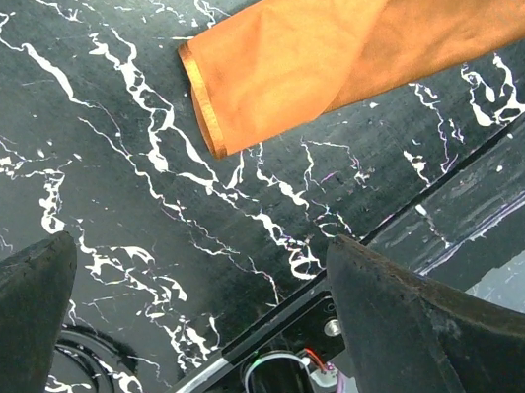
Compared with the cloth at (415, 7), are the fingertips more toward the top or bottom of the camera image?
The fingertips are closer to the bottom edge than the cloth at (415, 7).
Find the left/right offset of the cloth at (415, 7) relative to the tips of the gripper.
For the cloth at (415, 7): 15.0 centimeters to the right.
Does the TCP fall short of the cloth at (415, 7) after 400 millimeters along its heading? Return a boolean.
False
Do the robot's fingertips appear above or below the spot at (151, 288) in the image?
The robot's fingertips appear above the spot at (151, 288) in the image.
